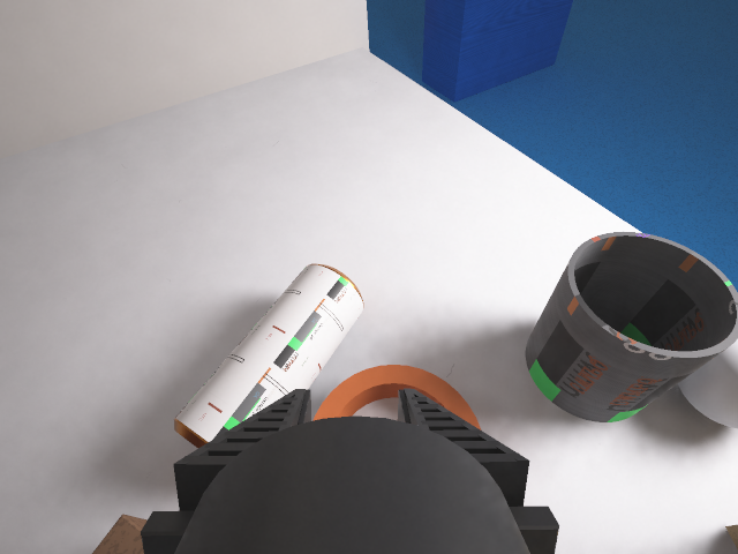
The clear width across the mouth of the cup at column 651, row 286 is 0.072 m.
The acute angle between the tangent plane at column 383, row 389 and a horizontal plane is 89°.
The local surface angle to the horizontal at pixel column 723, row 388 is 63°.
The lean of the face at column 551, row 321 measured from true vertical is 0°.
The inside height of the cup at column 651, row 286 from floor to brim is 0.087 m.
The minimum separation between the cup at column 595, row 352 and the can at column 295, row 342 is 0.117 m.
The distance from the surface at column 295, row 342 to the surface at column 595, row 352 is 0.164 m.
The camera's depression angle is 52°.
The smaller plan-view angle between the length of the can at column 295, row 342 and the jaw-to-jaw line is 58°.
